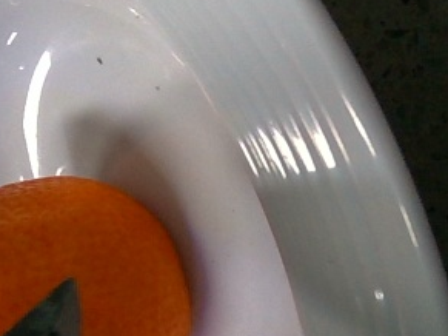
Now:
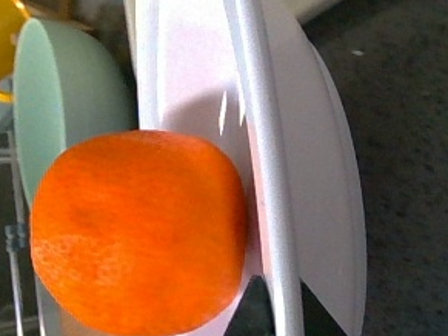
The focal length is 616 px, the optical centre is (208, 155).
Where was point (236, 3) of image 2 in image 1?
moved
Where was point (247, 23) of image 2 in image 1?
moved
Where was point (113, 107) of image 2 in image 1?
out of view
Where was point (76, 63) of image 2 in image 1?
out of view
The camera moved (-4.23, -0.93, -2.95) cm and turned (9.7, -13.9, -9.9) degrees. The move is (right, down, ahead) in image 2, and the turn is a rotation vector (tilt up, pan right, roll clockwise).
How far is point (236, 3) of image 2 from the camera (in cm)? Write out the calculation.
In image 1: it moved, so can't triangulate
Depth by eye ≈ 8.4 cm
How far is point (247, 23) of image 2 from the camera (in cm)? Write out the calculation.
In image 1: it moved, so can't triangulate
Depth by eye ≈ 8.2 cm
